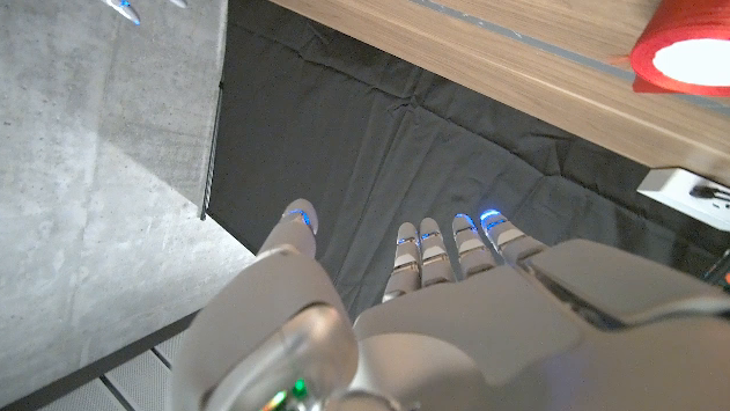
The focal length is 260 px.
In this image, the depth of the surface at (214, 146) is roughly 115.5 cm.
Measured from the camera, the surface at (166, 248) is 117.7 cm away.
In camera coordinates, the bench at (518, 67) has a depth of 42.7 cm.
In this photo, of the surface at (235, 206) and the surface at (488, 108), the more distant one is the surface at (235, 206).
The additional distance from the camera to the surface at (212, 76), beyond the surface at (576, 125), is 53.1 cm.
